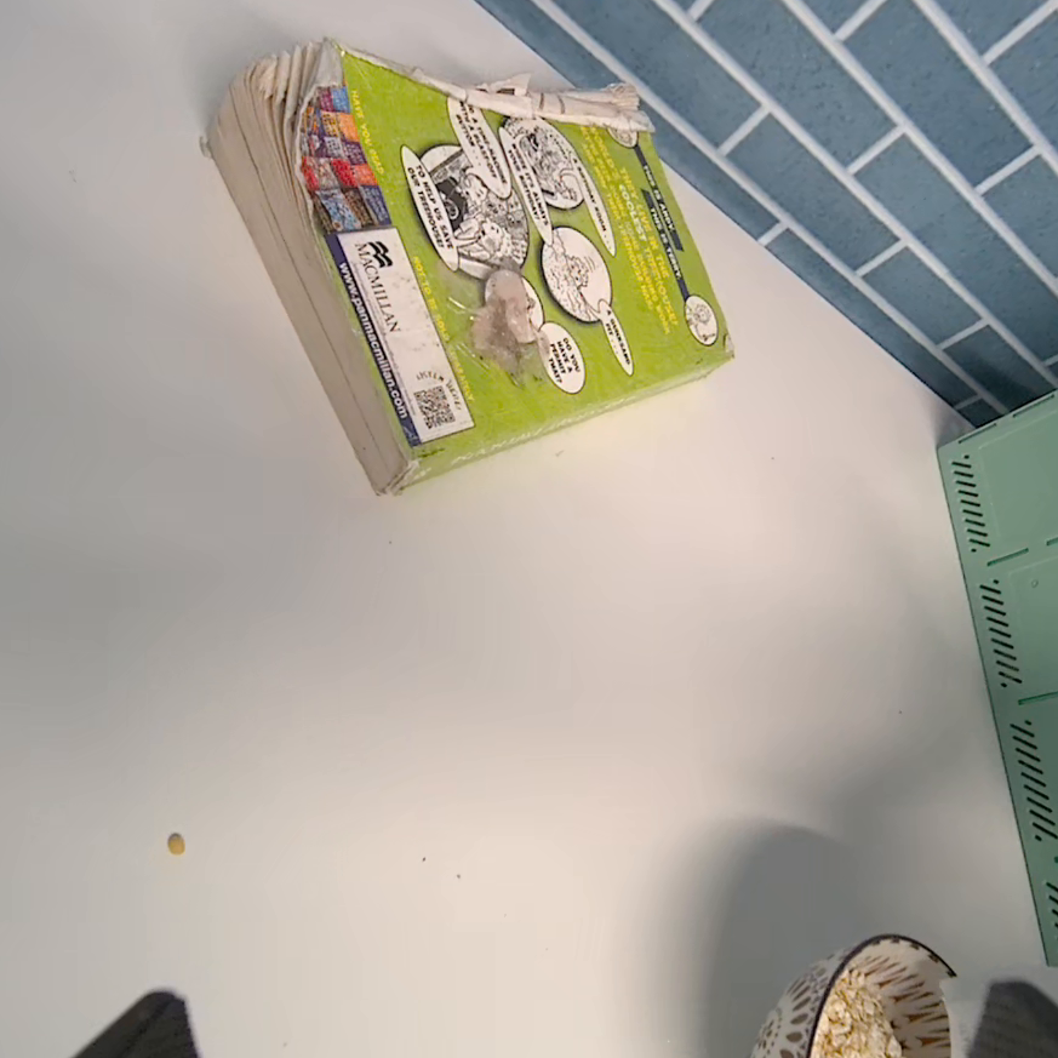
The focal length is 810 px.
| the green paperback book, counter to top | 0.05 m |
